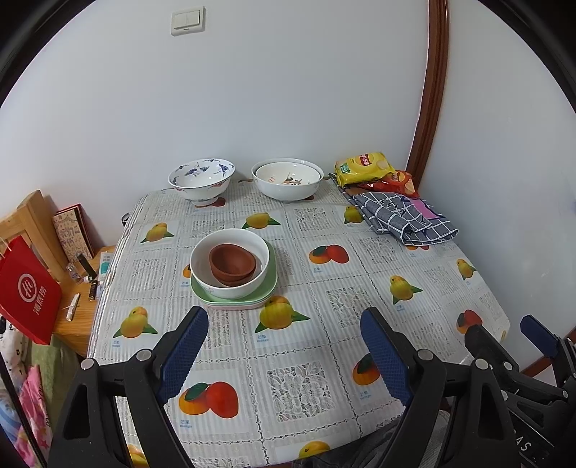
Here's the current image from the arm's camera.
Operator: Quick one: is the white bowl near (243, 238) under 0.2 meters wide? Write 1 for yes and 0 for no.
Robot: 1
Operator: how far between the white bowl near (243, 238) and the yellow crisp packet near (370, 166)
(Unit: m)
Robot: about 0.466 meters
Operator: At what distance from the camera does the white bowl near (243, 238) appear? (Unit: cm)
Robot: about 36.7 centimeters
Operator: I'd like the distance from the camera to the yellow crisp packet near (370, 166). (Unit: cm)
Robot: about 59.9 centimeters
